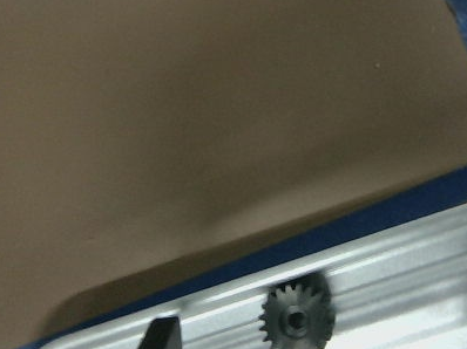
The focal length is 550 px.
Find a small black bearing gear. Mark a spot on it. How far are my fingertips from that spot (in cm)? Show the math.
Where the fingertips would meet: pixel (330, 332), depth ≈ 16.0 cm
Small black bearing gear: pixel (299, 312), depth ≈ 15.8 cm
Ahead = object depth - fingertip depth = 15.8 - 16.0 = -0.2 cm
Right of the fingertips ≈ -0.9 cm
Down from the fingertips ≈ -0.7 cm
Total distance = √(ahead² + right² + down²) = √((-0.2)² + (-0.9)² + (-0.7)²) = 1.2 cm
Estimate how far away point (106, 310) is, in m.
0.18
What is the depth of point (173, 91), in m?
0.17
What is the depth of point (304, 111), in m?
0.17
